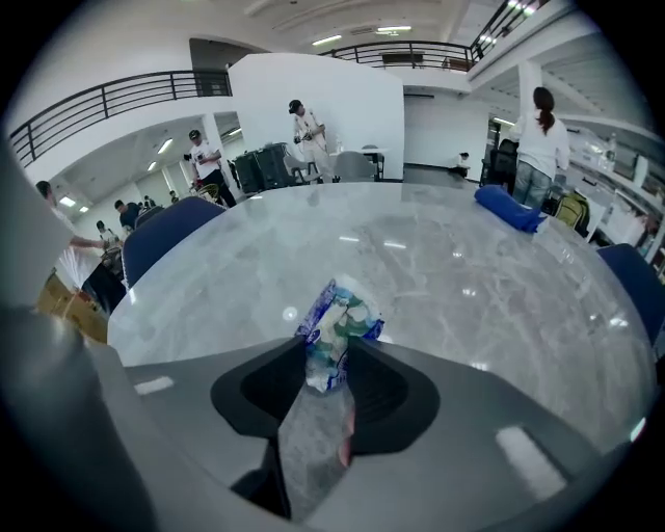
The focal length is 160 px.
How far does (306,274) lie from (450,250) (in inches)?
7.11

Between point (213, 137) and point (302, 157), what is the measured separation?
2.186 metres

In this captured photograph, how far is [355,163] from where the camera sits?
139.4cm

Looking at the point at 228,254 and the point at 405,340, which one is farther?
the point at 228,254

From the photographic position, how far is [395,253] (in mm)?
182

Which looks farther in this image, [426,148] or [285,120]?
[426,148]

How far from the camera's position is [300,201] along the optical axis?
15.21 inches

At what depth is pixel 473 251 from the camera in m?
0.160

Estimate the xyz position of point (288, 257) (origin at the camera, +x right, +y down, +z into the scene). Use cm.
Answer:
(-5.7, -0.4, 21.0)

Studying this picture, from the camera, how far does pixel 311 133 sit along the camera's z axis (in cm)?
199.0

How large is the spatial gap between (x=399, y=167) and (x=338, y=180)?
182.2 cm

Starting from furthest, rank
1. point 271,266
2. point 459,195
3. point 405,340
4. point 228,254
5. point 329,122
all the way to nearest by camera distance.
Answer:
point 329,122 → point 459,195 → point 228,254 → point 271,266 → point 405,340

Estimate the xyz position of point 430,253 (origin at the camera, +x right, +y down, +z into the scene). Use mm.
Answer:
(122, -8, 172)

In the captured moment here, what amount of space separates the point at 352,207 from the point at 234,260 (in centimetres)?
24.0

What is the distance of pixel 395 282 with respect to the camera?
0.148m

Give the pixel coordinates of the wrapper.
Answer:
[338,330]

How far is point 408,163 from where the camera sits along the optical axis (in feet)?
13.672

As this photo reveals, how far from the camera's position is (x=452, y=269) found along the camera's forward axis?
146 mm
